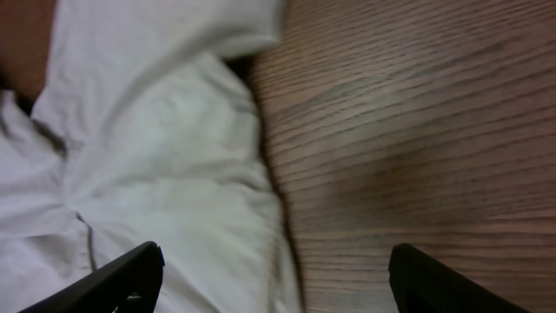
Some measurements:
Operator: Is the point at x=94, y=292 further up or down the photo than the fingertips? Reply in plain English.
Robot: The point at x=94, y=292 is further down in the photo.
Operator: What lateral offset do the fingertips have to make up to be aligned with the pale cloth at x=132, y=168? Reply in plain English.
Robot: 16 centimeters to the left to line up with the pale cloth.
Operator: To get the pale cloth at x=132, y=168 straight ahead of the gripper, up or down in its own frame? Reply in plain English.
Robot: For pointing at the pale cloth at x=132, y=168, the required vertical shift in the gripper's frame is down.
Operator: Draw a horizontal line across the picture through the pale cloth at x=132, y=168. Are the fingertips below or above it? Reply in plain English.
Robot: The fingertips appear below the pale cloth at x=132, y=168 in the picture.
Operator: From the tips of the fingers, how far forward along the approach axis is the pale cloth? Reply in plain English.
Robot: Still 20 centimeters.
